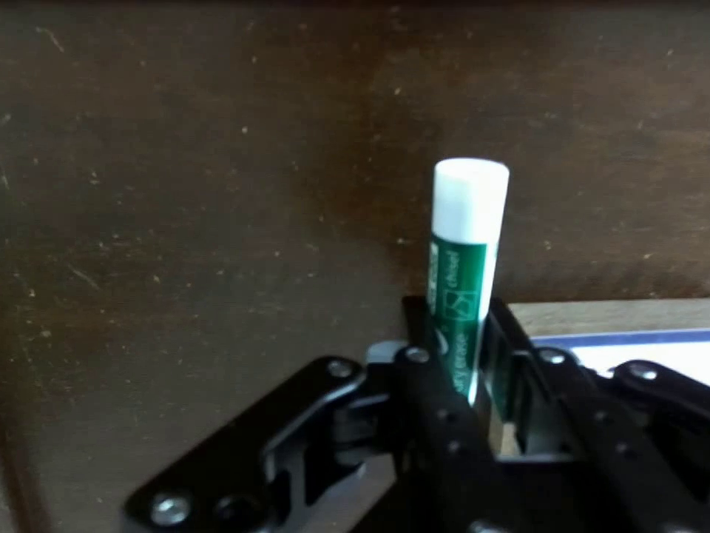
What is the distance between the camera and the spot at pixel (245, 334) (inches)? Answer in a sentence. Looking through the camera, the spot at pixel (245, 334) is about 8 in away.
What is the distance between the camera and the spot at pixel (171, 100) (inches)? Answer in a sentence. Looking through the camera, the spot at pixel (171, 100) is about 7 in away.
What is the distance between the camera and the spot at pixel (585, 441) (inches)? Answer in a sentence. Looking through the camera, the spot at pixel (585, 441) is about 4 in away.
